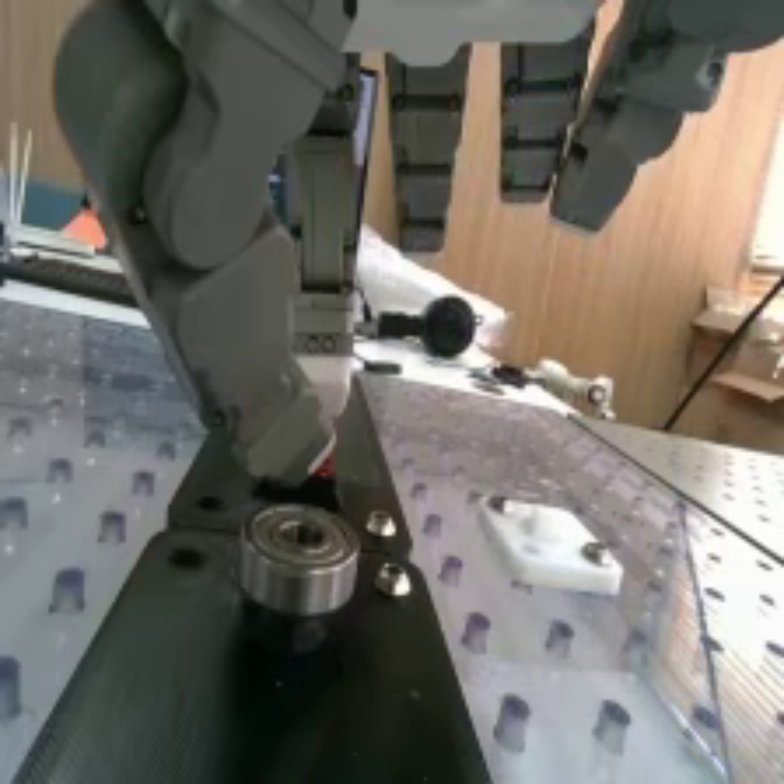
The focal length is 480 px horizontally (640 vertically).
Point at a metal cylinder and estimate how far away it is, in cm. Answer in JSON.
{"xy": [299, 561], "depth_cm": 8.8}
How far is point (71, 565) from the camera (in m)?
0.114
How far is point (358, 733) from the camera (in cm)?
8.0
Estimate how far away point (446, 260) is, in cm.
256.3
